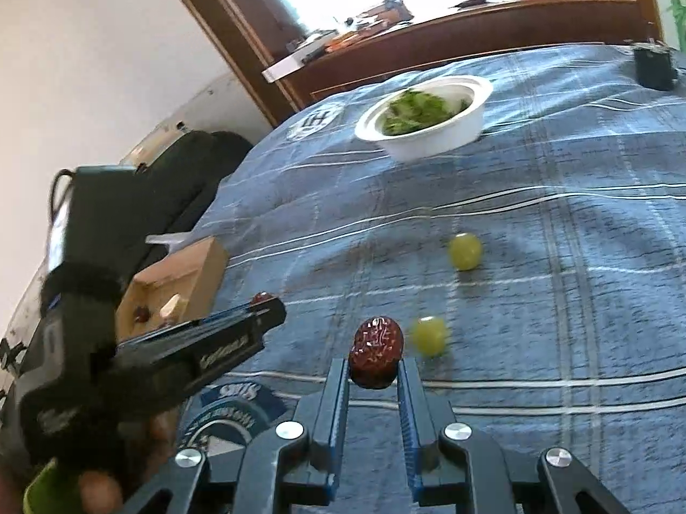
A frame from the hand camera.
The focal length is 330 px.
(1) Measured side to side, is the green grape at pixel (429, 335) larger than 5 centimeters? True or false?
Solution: False
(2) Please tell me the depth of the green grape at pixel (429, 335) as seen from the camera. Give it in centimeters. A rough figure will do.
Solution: It's roughly 18 centimeters from the lens.
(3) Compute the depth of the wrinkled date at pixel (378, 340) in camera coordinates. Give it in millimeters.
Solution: It's roughly 127 millimeters from the lens.
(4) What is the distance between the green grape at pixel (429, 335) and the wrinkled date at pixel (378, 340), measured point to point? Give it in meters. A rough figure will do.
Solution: They're about 0.06 meters apart.
